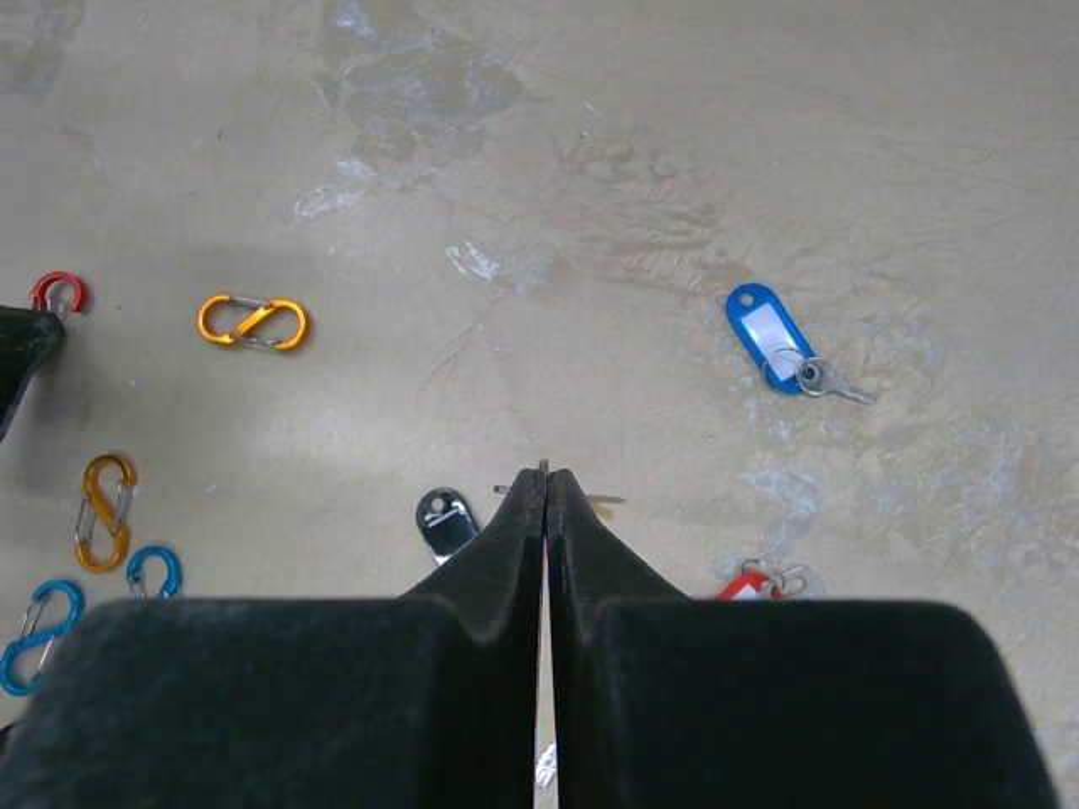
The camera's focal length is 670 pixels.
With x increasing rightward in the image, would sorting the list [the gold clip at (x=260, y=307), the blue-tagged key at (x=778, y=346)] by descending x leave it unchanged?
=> No
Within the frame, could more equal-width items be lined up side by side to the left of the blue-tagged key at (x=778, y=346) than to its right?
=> Yes
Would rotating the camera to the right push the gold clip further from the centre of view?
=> Yes
